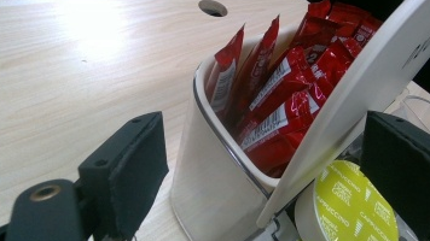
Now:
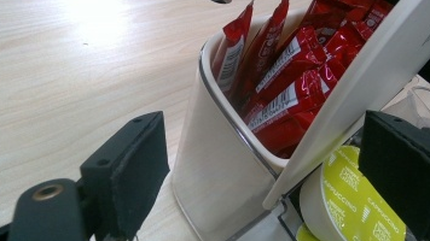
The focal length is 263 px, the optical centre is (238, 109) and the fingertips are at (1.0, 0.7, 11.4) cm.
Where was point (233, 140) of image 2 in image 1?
[226, 158]
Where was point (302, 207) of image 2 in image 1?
[297, 222]
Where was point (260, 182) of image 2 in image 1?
[253, 201]
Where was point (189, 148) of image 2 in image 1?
[186, 163]
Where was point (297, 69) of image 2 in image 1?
[287, 89]
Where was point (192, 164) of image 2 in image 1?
[189, 179]
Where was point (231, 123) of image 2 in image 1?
[223, 143]
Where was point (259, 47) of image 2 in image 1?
[251, 67]
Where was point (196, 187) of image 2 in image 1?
[193, 202]
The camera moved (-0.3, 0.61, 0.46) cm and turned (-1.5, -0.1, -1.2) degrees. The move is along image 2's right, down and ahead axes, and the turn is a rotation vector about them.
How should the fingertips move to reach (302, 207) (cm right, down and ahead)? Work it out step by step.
In image 1: (297, 222)
Lens distortion: small
With the camera's turn undone = (297, 222) rotated by (1.5, 0.1, 1.2) degrees = (295, 215)
Shift in y = 215 - 207 = 8 px, too small to triangulate
Estimated depth ≈ 13.7 cm
Right of the camera = (x - centre x) * depth / focal length = (302 - 238) * 13.7 / 263 = 3.3 cm
Down from the camera = (y - centre y) * depth / focal length = (207 - 109) * 13.7 / 263 = 5.1 cm
From the fingertips = (right, down, depth) - fingertips = (3.3, 5.1, 13.7) - (1.0, 0.7, 11.4) = (2.3, 4.4, 2.3) cm
Between the fingers? no
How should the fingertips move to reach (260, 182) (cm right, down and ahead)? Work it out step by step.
In image 1: (253, 201)
Lens distortion: small
With the camera's turn undone = (253, 201) rotated by (1.5, 0.1, 1.2) degrees = (251, 194)
Shift in y = 194 - 182 = 12 px
Pixels from centre = 194 - 109 = 85 px
Depth = (focal length * move down - pixels from centre * move ahead) / shift = (263 * 0.61 - 85 * 0.46) / 12 = (160.43 - 39.1) / 12 = 121.33 / 12 = 10.1 cm
Right of the camera = (x - centre x) * depth / focal length = (260 - 238) * 10.1 / 263 = 0.8 cm
Down from the camera = (y - centre y) * depth / focal length = (182 - 109) * 10.1 / 263 = 2.8 cm
From the fingertips = (right, down, depth) - fingertips = (0.8, 2.8, 10.1) - (1.0, 0.7, 11.4) = (-0.2, 2.1, -1.3) cm
Between the fingers? maybe
